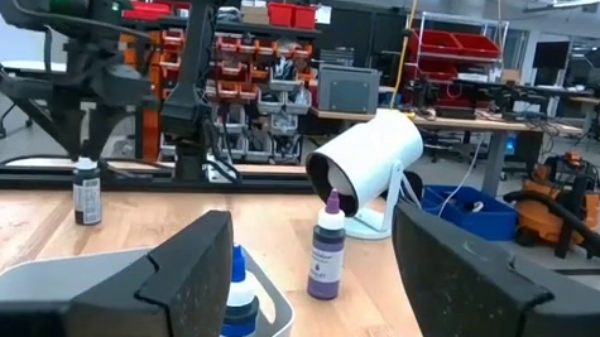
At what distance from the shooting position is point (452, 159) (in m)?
4.126

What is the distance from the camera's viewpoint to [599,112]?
468.5cm

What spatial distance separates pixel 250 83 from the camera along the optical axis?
2.296 meters

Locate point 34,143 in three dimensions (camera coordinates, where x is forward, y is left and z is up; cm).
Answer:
(332.4, 227.1, 21.5)

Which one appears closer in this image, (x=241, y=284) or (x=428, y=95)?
(x=241, y=284)

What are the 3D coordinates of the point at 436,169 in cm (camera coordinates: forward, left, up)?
(372.1, -121.1, -0.6)

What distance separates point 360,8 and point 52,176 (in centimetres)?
458.0

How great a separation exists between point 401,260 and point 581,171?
2869mm

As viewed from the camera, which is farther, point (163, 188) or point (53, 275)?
point (163, 188)

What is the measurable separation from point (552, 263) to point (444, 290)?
281.7 centimetres

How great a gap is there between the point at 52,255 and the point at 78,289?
7.02 inches

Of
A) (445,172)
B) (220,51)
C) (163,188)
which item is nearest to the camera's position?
(163,188)

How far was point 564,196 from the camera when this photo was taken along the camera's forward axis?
250.1cm

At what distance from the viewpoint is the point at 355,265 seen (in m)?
0.535

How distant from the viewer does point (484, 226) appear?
104.81 inches

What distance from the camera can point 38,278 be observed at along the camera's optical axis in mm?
312

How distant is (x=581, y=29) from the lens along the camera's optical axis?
16.412ft
